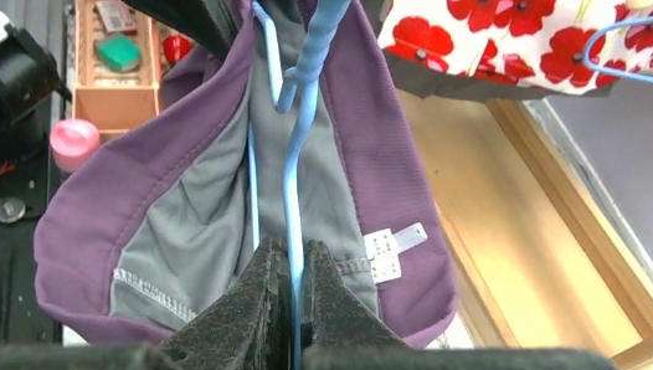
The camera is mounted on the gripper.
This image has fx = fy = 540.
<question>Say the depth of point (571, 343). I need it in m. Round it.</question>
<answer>0.62 m.</answer>
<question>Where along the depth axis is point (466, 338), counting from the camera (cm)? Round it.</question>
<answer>60 cm.</answer>
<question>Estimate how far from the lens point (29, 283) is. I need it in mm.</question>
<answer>516 mm.</answer>
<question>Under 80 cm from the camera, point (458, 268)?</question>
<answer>Yes.</answer>
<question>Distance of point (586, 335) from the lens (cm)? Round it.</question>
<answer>64 cm.</answer>
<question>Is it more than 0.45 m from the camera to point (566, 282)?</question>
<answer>Yes.</answer>
